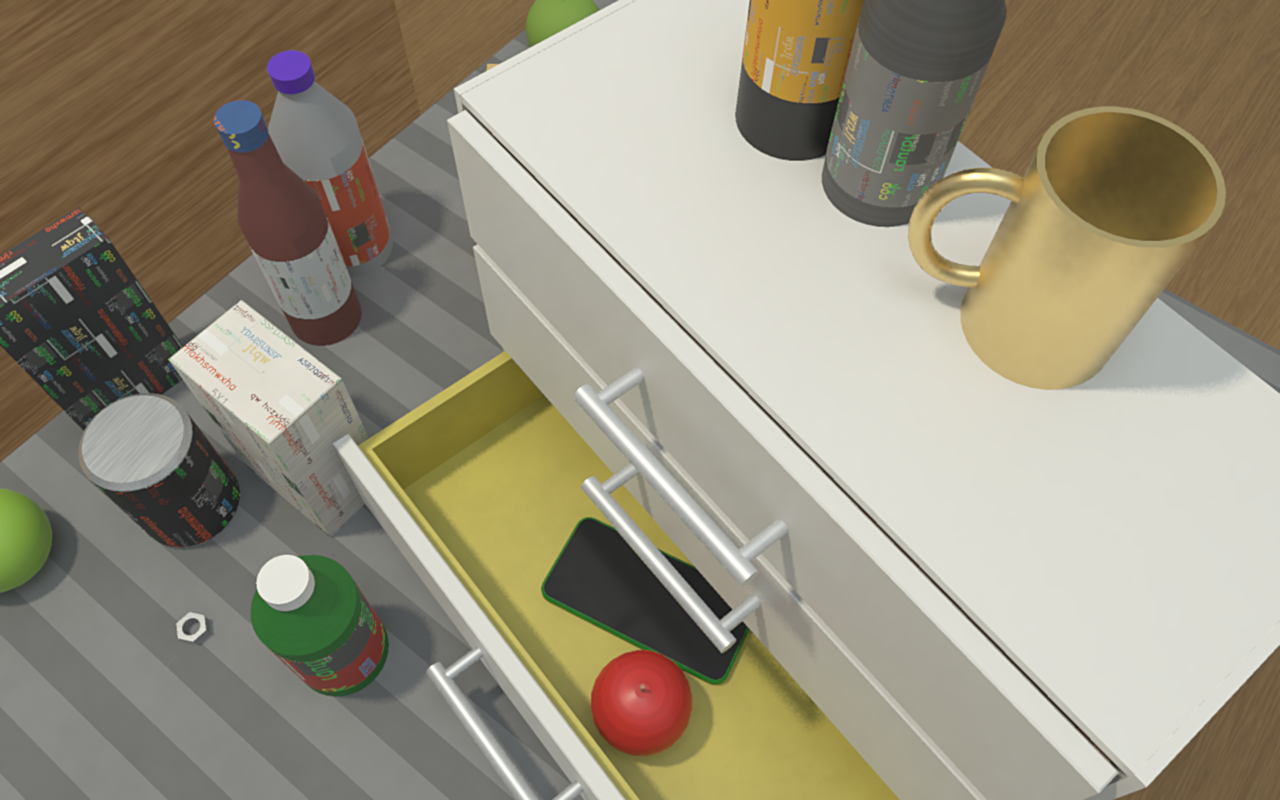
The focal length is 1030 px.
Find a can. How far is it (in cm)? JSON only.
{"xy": [160, 470], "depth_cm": 68.2}
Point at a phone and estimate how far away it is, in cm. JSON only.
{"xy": [638, 600], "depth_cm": 73.9}
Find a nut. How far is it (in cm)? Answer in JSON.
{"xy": [188, 623], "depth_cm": 73.9}
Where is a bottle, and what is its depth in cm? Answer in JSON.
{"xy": [329, 161], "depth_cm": 77.6}
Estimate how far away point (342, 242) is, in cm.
85.4
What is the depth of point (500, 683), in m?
0.699
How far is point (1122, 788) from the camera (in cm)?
39.4
